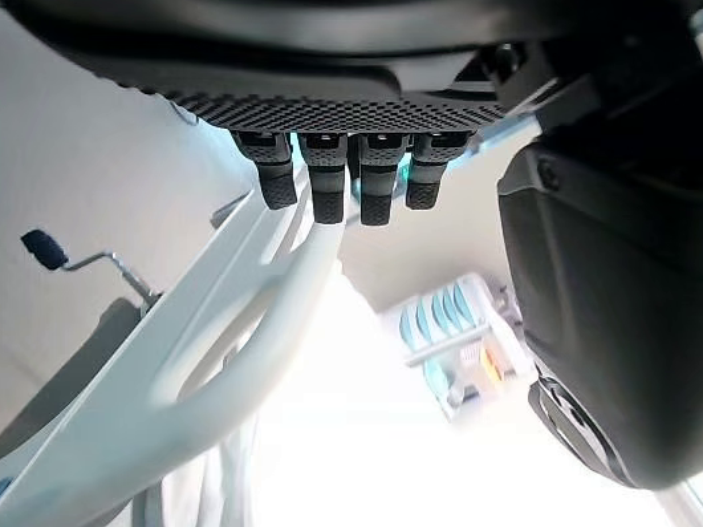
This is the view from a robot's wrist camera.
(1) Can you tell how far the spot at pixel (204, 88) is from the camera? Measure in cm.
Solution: Its depth is about 6.2 cm.
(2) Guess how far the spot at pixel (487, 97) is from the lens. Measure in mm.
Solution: The depth is 69 mm.
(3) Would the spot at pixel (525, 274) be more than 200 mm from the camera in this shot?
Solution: No
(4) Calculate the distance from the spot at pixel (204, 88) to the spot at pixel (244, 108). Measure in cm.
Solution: ~1.0 cm
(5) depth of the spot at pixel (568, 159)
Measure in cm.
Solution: The depth is 5.6 cm.
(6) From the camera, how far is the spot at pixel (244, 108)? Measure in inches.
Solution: It's roughly 2.8 in from the lens.
